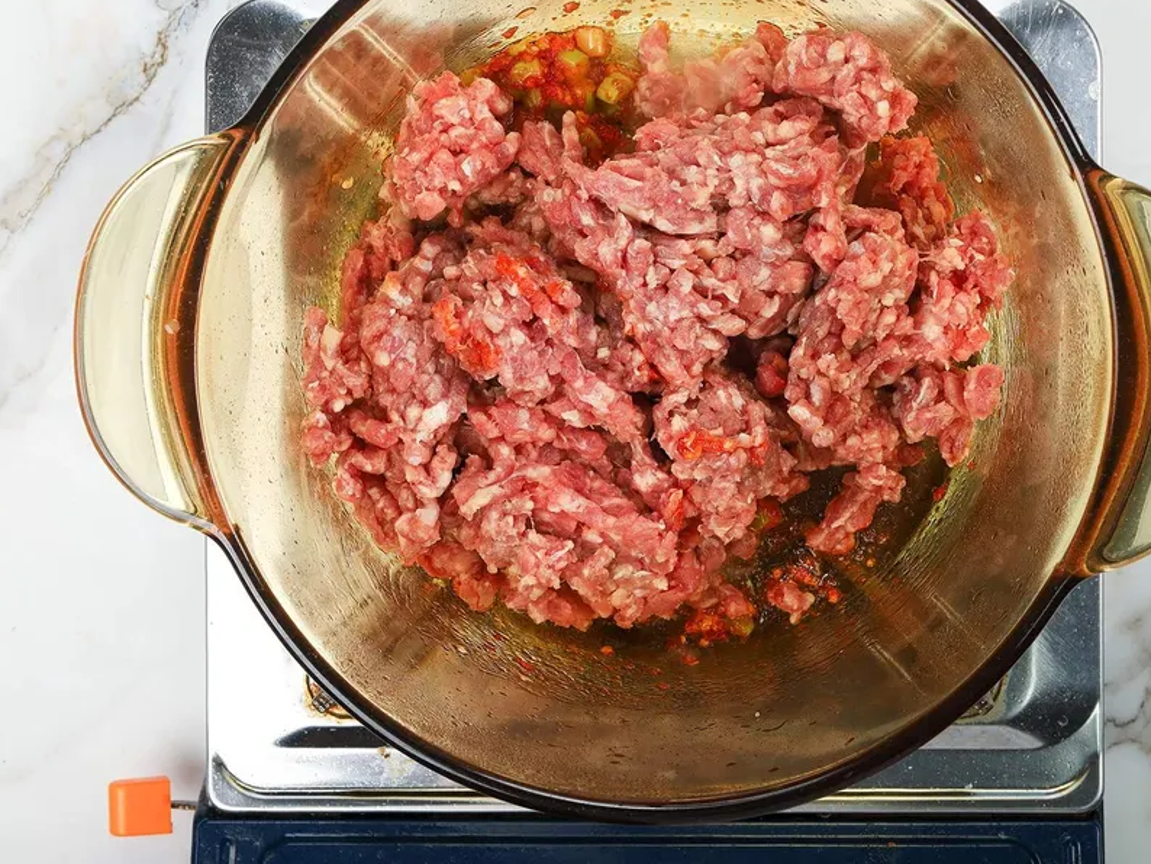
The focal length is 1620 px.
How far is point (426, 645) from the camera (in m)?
0.45
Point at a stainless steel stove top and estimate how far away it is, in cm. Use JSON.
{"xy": [374, 776], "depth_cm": 50.9}
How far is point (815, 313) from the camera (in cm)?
43.9
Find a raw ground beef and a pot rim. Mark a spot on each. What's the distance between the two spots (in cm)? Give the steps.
Raw ground beef: pixel (653, 325), depth ≈ 43.7 cm
Pot rim: pixel (869, 753), depth ≈ 41.1 cm
Gap across the image ≈ 12.2 cm
Depth gap = 43.7 - 41.1 = 2.6 cm
Total distance = √(gap across the image² + depth gap²) = √(12.2² + 2.6²) = 12.5 cm
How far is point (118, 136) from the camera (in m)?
0.57
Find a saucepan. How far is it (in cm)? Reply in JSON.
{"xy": [951, 535], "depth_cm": 46.0}
